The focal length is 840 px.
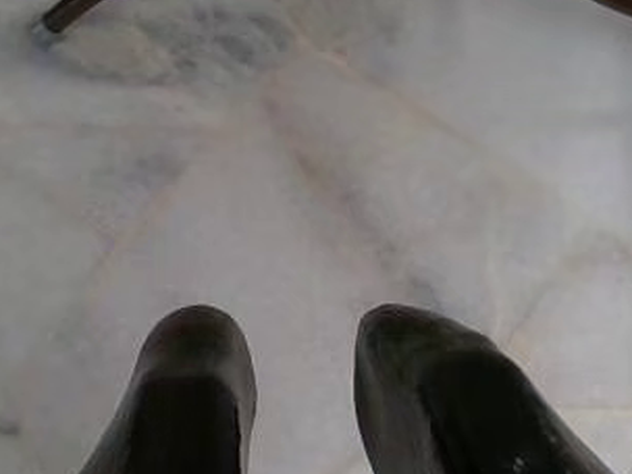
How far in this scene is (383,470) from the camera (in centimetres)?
9.4

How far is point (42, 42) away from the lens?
77.0 cm

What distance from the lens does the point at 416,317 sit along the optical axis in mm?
94

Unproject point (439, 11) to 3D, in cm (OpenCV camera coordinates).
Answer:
(10.9, -20.2, 78.8)

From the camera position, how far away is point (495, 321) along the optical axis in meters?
0.709

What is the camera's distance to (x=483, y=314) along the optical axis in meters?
0.710

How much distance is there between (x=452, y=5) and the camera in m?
0.790

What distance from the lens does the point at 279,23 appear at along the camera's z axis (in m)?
0.779

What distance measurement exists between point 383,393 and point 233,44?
71.2 cm

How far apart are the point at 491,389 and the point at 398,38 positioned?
0.731 meters

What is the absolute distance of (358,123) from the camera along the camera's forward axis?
753mm

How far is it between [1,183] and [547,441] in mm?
722

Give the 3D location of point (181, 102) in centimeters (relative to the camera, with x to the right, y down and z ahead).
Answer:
(-12.1, -12.0, 75.2)

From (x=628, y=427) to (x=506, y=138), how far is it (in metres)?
0.258

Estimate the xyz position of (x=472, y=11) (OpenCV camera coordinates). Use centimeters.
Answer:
(13.8, -20.2, 79.0)

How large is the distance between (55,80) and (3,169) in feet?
0.318

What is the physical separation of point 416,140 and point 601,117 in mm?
161

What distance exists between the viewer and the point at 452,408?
73mm
